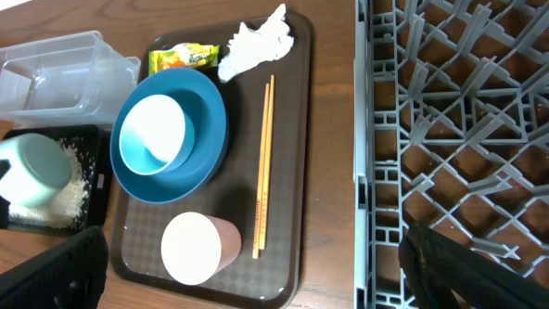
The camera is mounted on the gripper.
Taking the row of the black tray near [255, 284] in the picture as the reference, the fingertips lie above it.
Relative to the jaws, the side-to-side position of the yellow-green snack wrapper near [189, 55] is 10 cm to the left.
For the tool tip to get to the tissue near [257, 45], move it 1 cm to the right, 1 cm up and 38 cm forward.
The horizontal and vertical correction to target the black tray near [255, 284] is 1 cm to the right and 25 cm down.
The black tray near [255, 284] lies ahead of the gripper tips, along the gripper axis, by 20 cm.
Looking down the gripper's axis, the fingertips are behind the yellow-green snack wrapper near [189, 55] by 43 cm.
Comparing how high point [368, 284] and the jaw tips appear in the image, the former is lower.
